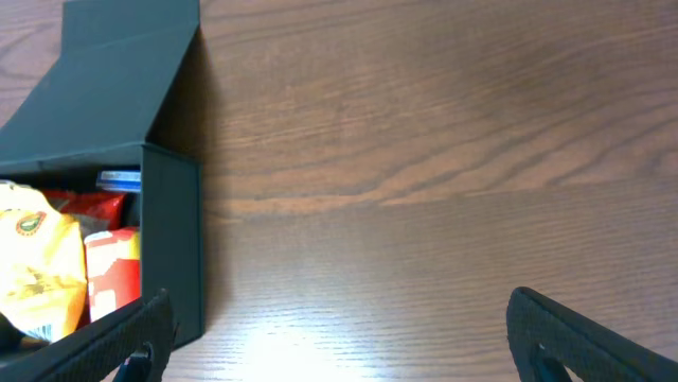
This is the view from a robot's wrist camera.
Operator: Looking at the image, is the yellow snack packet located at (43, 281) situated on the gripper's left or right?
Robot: Left.
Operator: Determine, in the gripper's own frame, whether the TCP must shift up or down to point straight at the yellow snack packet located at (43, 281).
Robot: Down.
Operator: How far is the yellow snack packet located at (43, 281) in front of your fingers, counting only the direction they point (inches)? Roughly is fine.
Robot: 7 in.
